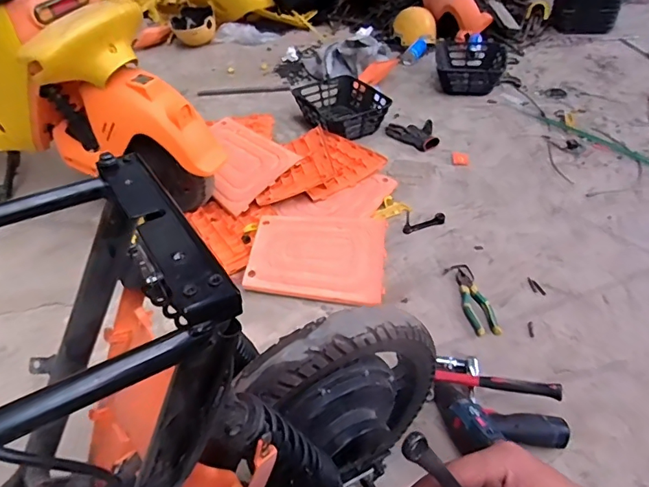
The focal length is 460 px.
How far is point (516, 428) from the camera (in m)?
0.779
